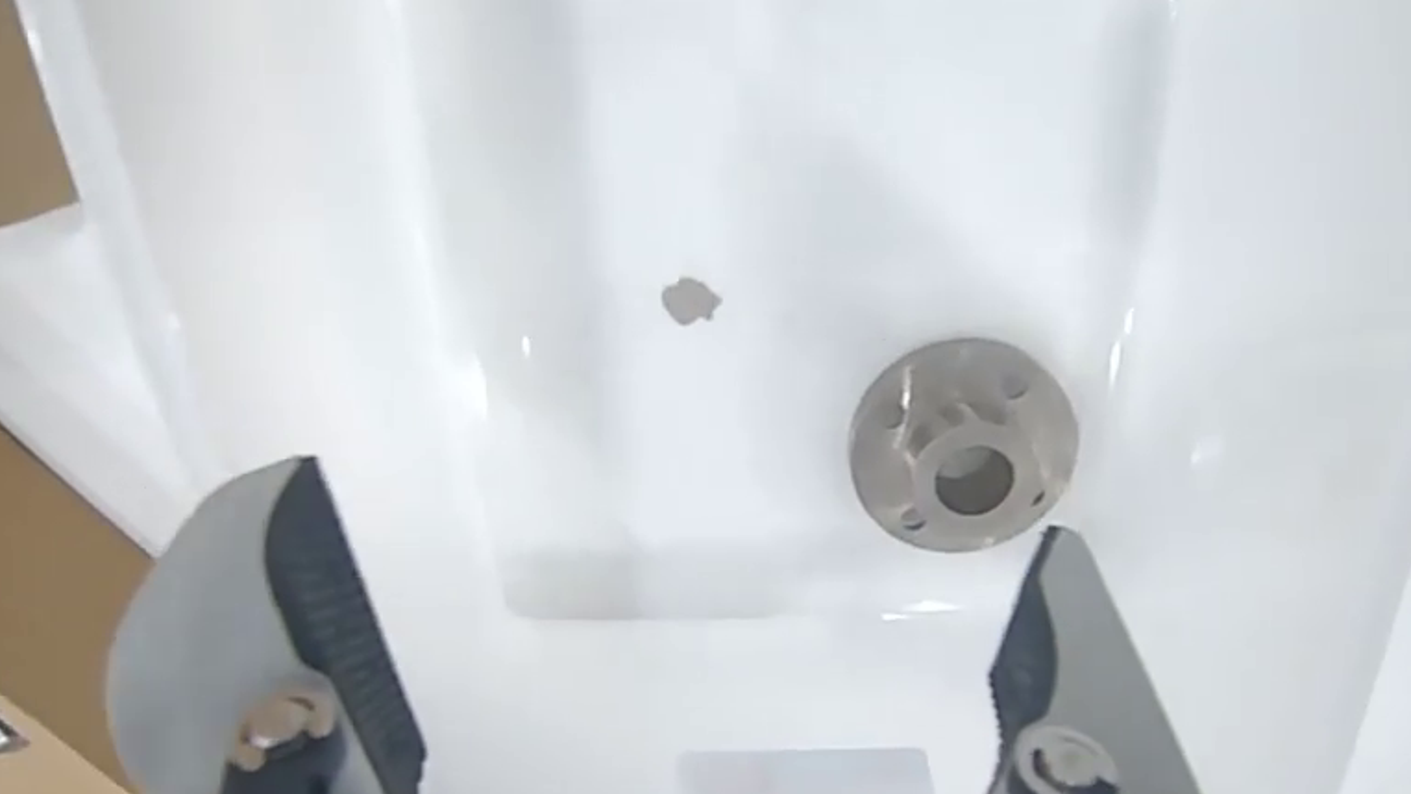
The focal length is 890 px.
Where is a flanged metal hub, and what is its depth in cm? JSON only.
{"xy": [968, 446], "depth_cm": 20.8}
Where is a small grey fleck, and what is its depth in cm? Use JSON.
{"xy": [690, 297], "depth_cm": 21.4}
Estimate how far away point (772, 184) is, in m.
0.200
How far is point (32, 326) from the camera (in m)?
0.234
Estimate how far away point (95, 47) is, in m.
0.201
